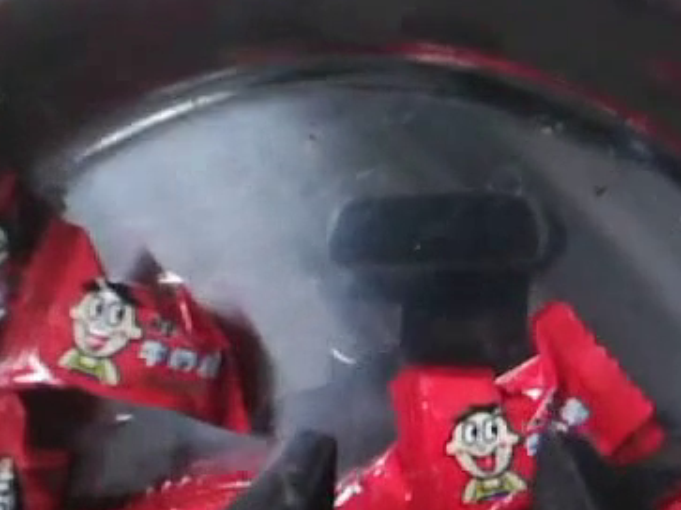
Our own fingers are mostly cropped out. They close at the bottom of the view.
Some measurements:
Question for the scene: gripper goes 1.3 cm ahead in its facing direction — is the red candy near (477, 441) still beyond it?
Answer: Yes
